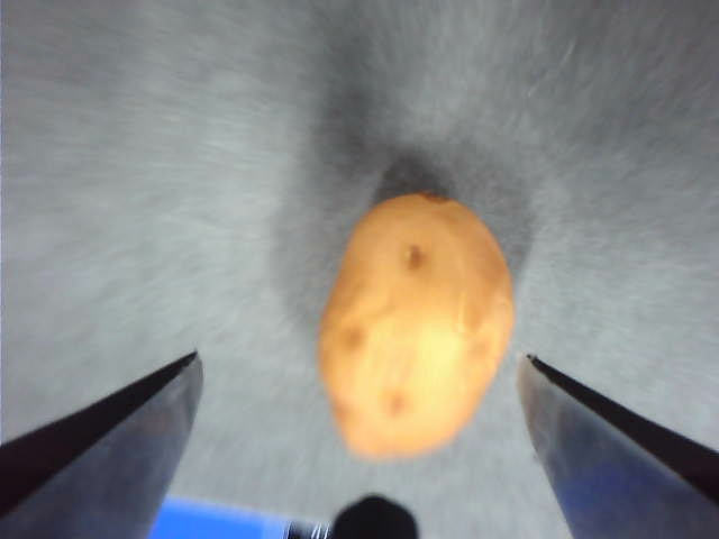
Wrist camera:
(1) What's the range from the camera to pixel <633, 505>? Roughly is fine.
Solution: Approx. 9 cm.
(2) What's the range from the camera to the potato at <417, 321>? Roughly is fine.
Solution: Approx. 16 cm.
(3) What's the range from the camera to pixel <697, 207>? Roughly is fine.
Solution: Approx. 20 cm.
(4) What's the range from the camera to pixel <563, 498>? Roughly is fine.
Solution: Approx. 11 cm.
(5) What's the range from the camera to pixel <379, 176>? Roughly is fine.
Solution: Approx. 20 cm.
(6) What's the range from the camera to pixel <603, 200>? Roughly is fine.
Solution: Approx. 20 cm.
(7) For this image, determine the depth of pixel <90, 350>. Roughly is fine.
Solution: Approx. 22 cm.
